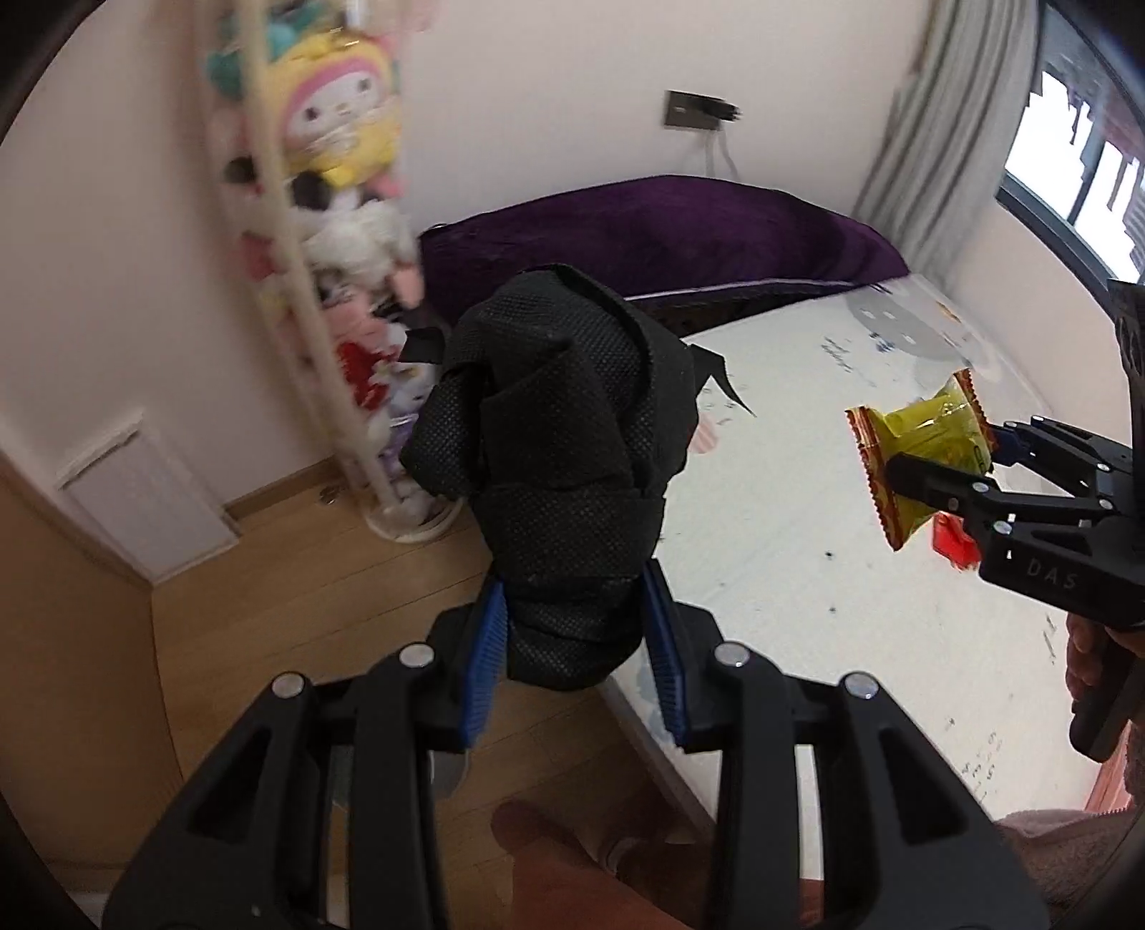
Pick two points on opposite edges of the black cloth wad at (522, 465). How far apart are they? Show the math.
Real size ≈ 6.6 cm
Endpoints: (417, 423), (662, 521)
Size in pixels = √((662 − 417)² + (521 − 423)²) = 264 px
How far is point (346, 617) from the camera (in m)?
0.875
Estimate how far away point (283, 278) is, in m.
0.427
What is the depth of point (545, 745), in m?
0.766
